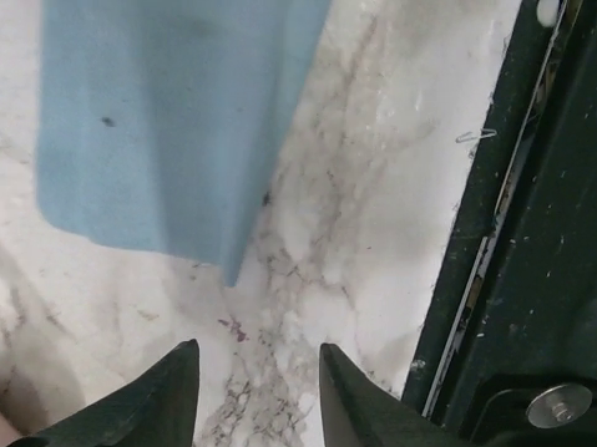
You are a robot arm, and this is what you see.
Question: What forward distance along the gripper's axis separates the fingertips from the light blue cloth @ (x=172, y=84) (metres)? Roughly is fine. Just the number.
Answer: 0.05

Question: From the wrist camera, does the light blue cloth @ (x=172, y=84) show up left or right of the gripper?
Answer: left

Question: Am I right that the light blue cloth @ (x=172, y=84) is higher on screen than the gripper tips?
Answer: yes

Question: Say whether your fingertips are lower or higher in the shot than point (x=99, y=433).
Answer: higher

